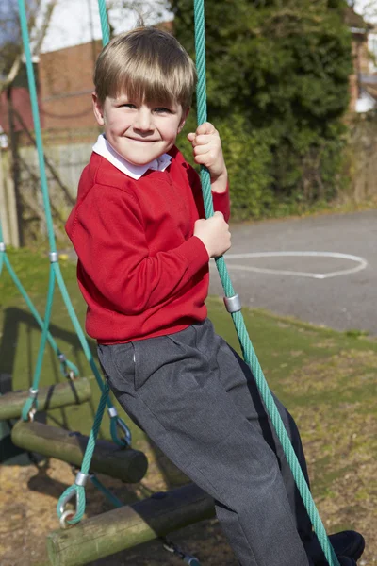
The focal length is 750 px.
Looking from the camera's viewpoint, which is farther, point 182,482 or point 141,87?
point 182,482

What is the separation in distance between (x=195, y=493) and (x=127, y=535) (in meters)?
0.27

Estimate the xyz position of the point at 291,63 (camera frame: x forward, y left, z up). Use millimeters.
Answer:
(15570, -2141, 4545)

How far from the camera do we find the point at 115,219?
1.89m

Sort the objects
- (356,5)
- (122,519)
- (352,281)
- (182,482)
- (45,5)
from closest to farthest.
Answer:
(122,519) → (182,482) → (352,281) → (45,5) → (356,5)

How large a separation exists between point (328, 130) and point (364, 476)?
1426 centimetres

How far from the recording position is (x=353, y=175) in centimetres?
1761

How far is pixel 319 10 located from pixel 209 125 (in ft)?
48.4

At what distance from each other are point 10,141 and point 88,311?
36.8ft

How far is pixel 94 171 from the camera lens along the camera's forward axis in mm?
1987

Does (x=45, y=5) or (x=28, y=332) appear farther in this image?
(x=45, y=5)

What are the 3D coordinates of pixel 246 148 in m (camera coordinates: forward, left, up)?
(15.22, -1.18, 2.72)

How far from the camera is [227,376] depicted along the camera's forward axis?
2.12m

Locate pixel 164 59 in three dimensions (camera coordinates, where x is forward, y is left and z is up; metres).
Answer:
(1.90, 0.06, 0.56)

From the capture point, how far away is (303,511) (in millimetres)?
2240

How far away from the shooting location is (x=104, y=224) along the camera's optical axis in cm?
189

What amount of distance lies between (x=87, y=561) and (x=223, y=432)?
0.77 meters

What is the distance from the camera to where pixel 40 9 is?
14891 mm

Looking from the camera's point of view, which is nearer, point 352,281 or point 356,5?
point 352,281

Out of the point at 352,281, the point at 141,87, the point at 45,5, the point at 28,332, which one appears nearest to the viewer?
the point at 141,87

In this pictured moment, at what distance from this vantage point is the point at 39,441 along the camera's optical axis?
329 cm

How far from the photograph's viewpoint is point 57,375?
17.7ft

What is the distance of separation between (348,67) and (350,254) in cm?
769
